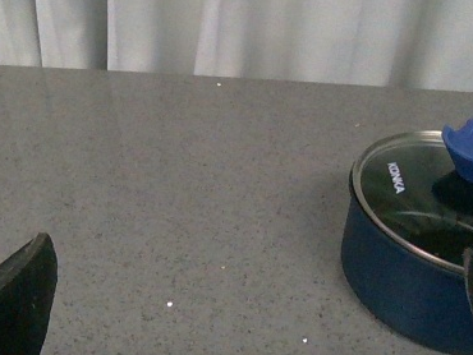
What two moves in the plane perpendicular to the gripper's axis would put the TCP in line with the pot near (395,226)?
0.116 meters right, 0.146 meters down
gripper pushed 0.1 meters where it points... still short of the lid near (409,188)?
yep
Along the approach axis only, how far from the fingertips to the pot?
0.190 meters
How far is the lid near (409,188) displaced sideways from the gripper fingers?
0.139 meters right
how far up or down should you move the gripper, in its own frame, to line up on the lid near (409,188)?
0.143 meters down
